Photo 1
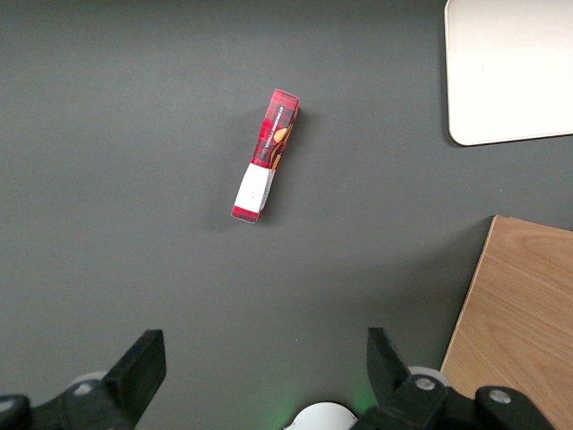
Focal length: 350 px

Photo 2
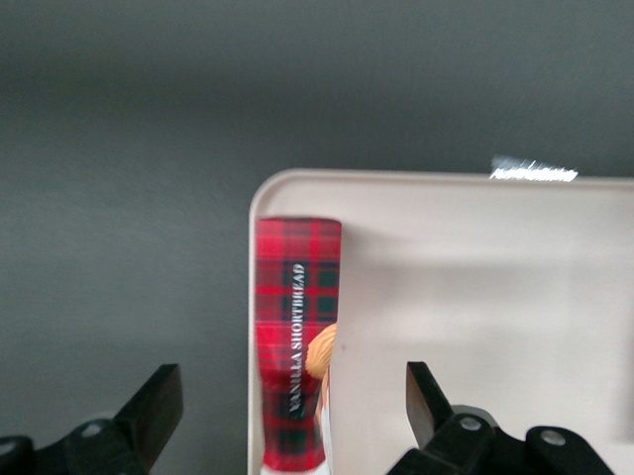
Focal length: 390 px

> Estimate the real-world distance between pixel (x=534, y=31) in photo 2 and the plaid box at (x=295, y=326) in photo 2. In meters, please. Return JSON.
{"value_m": 0.286}
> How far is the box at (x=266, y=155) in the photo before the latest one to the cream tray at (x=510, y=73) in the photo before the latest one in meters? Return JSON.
{"value_m": 0.465}
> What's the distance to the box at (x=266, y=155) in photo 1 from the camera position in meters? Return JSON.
{"value_m": 0.549}
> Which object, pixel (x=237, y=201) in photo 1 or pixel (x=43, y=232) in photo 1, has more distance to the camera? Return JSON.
{"value": "pixel (x=43, y=232) in photo 1"}
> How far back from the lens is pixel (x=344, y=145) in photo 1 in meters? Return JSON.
{"value_m": 0.642}
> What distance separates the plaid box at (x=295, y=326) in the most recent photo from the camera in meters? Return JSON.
{"value_m": 0.183}
